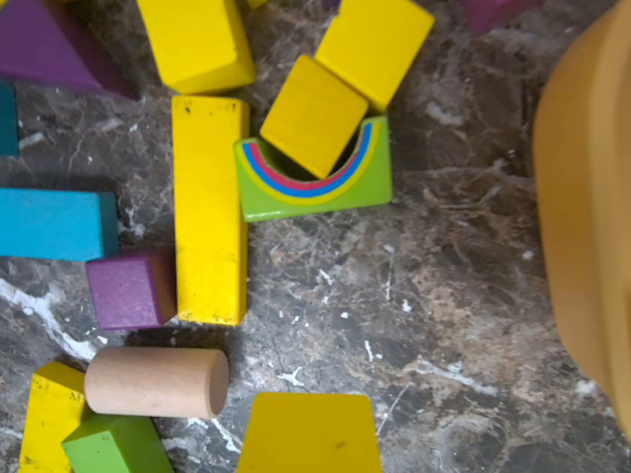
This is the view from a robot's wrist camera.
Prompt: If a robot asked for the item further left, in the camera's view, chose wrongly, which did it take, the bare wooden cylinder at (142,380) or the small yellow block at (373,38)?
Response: the small yellow block

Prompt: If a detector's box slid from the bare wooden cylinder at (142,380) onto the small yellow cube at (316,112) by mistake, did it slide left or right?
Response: right

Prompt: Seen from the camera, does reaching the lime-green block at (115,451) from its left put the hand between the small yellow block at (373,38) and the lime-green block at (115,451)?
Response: no

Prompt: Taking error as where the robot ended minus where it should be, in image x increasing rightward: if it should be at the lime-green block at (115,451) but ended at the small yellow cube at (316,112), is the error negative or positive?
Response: positive

